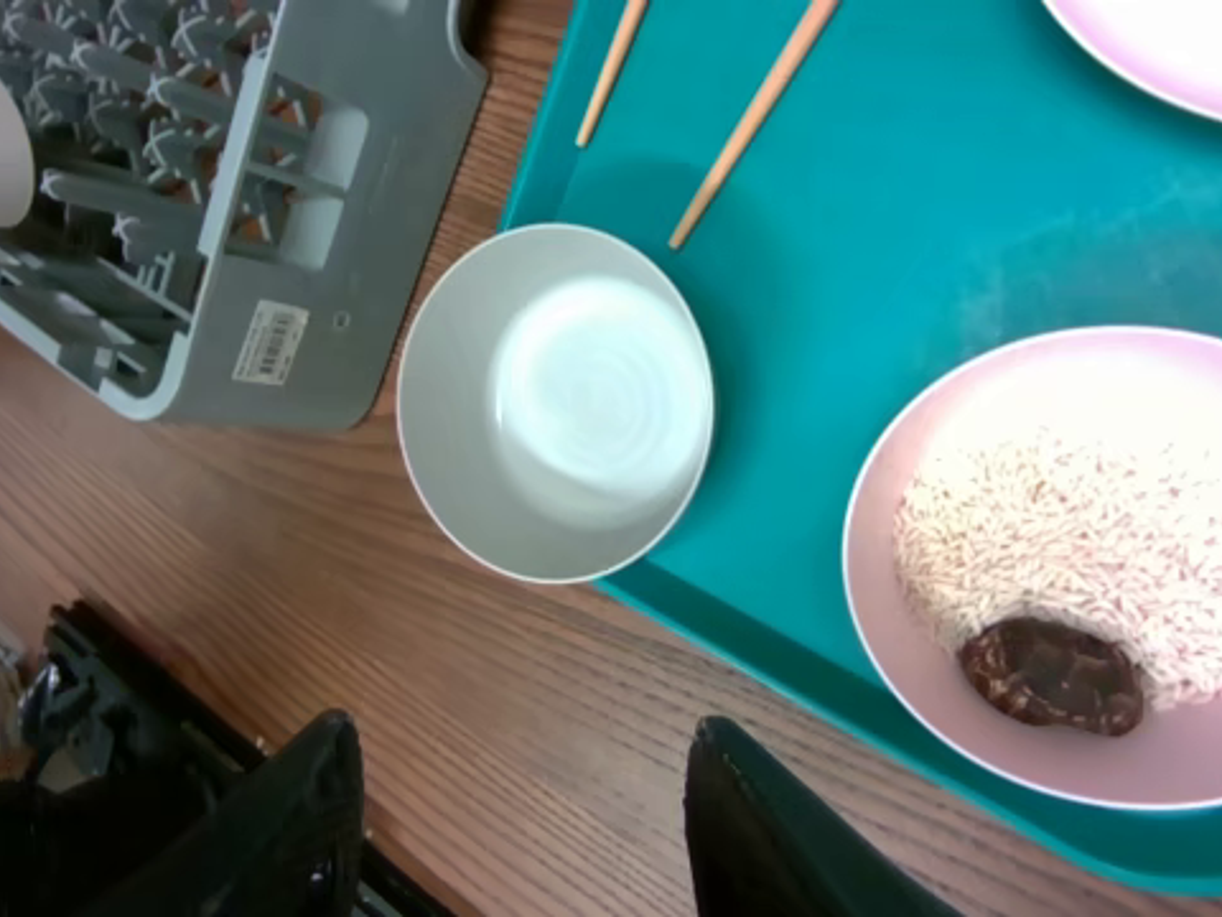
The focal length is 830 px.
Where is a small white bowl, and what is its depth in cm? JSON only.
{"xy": [553, 378], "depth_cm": 32.2}
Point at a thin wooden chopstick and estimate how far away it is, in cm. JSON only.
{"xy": [762, 110], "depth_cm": 27.8}
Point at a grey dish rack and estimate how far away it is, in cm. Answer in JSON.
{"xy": [253, 126], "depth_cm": 25.7}
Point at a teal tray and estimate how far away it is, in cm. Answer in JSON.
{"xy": [976, 202], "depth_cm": 25.1}
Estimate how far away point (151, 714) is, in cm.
41.9
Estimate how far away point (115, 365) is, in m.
0.314
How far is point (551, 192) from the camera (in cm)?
31.6
